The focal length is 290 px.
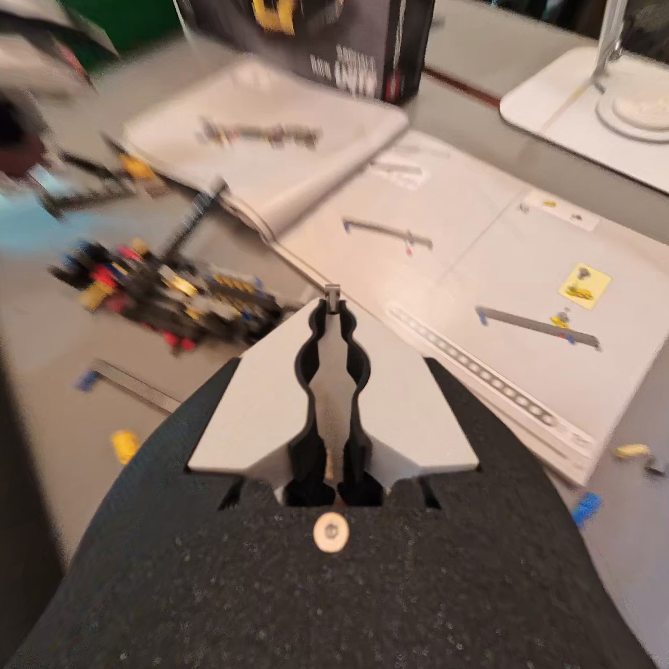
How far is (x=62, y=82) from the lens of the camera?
0.172 metres

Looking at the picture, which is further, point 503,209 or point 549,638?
point 503,209

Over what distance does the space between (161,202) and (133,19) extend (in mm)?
334

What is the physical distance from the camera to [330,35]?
0.932 feet

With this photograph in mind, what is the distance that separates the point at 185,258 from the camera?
0.795 ft

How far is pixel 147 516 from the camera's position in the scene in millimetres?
56

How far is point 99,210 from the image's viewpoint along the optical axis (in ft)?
0.948

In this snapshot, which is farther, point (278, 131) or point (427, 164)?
point (278, 131)

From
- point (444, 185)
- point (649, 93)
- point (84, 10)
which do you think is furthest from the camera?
point (84, 10)

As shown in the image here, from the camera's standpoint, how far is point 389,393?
0.082 m

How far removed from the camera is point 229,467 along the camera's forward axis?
0.210 ft

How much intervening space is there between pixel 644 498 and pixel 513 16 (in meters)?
0.553

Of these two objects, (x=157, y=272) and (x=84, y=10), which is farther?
(x=84, y=10)

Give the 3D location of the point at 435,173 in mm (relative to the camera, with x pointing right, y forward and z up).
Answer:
(93, 263, 148)

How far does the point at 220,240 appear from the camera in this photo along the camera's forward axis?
0.258 meters

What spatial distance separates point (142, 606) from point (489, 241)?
264 mm

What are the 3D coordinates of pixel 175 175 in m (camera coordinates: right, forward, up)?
(-0.152, 0.278, 0.153)

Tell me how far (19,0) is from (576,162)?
421 mm

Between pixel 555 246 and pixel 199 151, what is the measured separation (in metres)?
0.346

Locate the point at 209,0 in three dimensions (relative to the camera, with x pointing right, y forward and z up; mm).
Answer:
(-159, 366, 425)

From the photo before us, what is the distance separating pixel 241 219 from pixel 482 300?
206 mm

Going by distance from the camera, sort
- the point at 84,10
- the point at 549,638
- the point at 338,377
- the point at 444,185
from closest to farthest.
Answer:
the point at 549,638, the point at 338,377, the point at 444,185, the point at 84,10

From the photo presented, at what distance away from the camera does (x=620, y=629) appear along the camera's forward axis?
43 millimetres
